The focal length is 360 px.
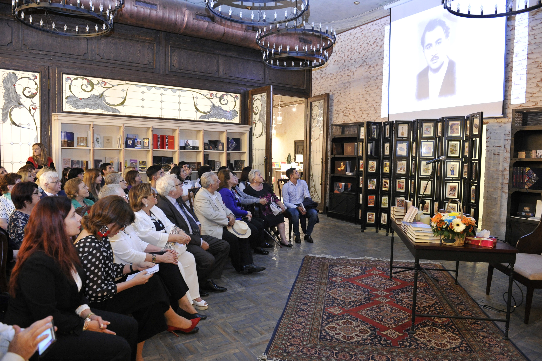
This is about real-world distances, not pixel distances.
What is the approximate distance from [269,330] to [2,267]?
2239 mm

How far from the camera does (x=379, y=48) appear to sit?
911cm

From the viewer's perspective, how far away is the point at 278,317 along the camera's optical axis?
3.66 metres

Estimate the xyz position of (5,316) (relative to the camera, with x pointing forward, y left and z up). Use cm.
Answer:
(194, 141, -72)

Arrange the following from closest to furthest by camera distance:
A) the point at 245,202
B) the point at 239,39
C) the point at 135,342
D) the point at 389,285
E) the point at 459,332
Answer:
the point at 135,342, the point at 459,332, the point at 389,285, the point at 245,202, the point at 239,39

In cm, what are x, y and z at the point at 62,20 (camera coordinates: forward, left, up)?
(721, 413, 316)

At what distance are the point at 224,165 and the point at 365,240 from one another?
4.05 meters

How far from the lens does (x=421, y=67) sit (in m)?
8.18

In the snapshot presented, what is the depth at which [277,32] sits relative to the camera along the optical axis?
6.29m

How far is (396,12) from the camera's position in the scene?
8562mm

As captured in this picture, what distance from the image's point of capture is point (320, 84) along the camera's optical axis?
424 inches

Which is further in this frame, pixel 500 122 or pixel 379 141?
pixel 379 141

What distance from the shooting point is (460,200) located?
701cm

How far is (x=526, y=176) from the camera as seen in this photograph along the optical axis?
248 inches

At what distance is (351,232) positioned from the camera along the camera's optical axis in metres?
7.99

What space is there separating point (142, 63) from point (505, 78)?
7.49 meters

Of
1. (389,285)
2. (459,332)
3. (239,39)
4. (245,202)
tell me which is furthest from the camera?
(239,39)

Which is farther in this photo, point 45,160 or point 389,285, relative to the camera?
point 45,160

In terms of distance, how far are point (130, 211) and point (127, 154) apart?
6.01 meters

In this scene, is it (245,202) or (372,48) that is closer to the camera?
(245,202)

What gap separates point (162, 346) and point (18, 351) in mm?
1622

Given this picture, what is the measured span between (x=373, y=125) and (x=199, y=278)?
5.76m

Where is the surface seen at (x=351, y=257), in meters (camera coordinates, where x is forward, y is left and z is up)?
(5.91, -1.30, -1.24)
